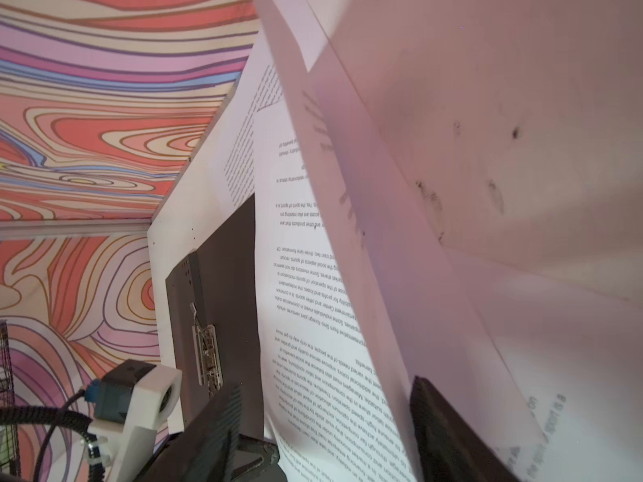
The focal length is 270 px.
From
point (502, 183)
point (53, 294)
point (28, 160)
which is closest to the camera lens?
point (502, 183)

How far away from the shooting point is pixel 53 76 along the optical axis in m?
0.28

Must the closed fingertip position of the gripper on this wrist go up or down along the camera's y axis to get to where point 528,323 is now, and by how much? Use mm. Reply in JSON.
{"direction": "up", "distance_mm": 22}

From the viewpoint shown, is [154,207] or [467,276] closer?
[467,276]

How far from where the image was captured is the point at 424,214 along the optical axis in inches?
4.95

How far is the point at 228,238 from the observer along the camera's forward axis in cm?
30.5

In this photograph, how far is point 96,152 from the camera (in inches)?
16.52

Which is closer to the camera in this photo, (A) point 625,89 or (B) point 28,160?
(A) point 625,89

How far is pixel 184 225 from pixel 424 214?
42.4cm

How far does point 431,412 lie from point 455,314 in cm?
5.1

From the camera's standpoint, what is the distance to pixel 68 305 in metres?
0.67

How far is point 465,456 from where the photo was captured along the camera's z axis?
0.06 m

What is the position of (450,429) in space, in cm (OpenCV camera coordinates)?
(3.3, 4.5, 6.9)

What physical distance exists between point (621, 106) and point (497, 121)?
0.03 m

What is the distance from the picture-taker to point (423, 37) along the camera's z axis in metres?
0.12

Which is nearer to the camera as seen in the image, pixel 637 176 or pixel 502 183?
pixel 637 176

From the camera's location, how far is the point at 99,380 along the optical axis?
197 mm

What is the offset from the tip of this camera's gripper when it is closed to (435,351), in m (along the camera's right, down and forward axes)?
(0.054, -0.002, 0.031)

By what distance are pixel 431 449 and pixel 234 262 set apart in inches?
9.97

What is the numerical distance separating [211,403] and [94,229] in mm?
854

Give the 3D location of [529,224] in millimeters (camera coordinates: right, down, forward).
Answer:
(74, -6, 96)

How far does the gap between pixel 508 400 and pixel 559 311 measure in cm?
3.9

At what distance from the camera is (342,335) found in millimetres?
173

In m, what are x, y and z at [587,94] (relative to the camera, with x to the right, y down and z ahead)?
(0.082, -0.042, 0.083)

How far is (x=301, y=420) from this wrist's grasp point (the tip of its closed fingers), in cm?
14.7

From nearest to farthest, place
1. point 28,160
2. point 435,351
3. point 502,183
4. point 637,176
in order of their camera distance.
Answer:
point 637,176 < point 502,183 < point 435,351 < point 28,160

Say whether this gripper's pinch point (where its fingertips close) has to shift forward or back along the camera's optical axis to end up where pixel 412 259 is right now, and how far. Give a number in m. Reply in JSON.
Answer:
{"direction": "forward", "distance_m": 0.038}
